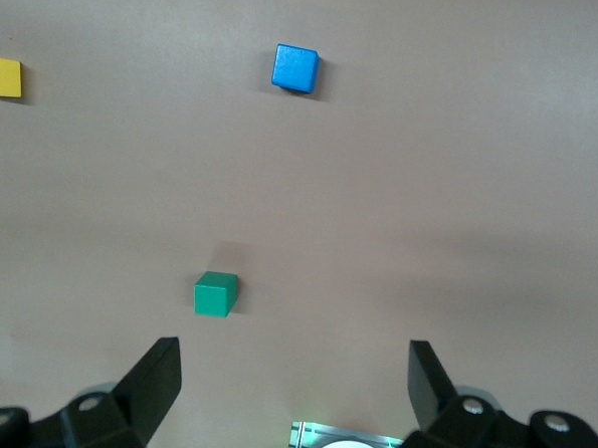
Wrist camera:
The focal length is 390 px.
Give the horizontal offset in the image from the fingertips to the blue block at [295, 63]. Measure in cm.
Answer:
Maybe 2.1 centimetres to the left.
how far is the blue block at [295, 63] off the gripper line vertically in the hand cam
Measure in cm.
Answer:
Move 20.1 centimetres up.
